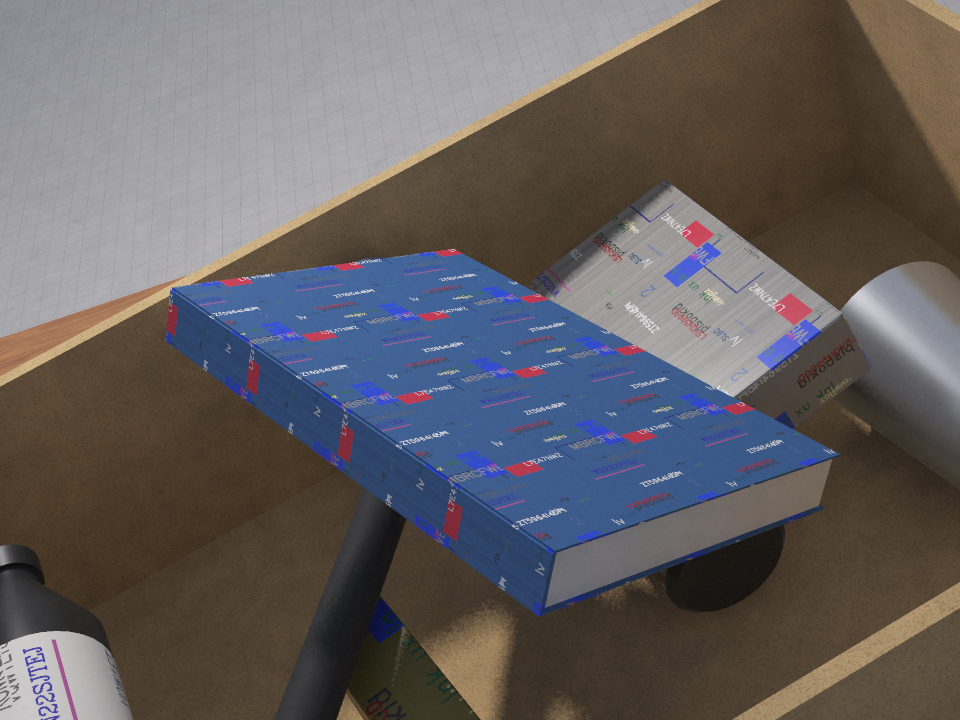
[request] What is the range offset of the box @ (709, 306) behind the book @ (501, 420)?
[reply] Around 129 millimetres, I think.
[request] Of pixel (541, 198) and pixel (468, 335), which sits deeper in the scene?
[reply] Pixel (541, 198) is more distant.
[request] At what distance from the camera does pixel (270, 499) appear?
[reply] The depth is 870 millimetres.
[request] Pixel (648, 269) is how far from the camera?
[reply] It's about 754 millimetres away.
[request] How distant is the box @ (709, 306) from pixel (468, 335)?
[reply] About 128 millimetres, straight-line.
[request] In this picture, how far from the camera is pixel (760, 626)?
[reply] 714 millimetres from the camera.
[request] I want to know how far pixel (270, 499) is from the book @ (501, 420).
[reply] It comes to 325 millimetres.
